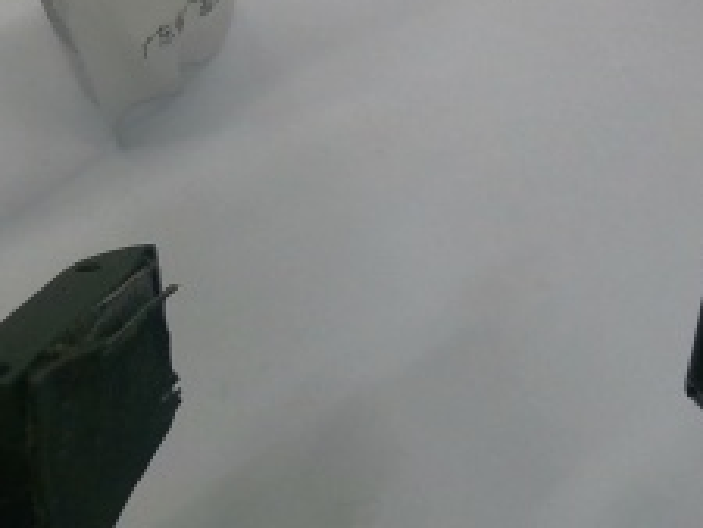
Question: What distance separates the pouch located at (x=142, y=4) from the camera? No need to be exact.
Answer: 17 cm.

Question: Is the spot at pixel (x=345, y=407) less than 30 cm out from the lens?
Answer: Yes.

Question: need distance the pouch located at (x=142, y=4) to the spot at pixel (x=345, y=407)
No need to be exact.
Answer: 11 cm.

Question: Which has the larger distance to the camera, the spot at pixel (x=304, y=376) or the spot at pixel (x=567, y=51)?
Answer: The spot at pixel (x=567, y=51).

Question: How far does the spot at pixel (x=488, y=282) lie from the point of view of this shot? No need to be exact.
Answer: 17 cm.

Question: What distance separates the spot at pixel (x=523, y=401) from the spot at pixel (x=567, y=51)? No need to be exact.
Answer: 13 cm.

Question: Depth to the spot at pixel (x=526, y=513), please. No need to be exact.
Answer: 14 cm.

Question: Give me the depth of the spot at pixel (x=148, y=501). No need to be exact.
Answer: 14 cm.

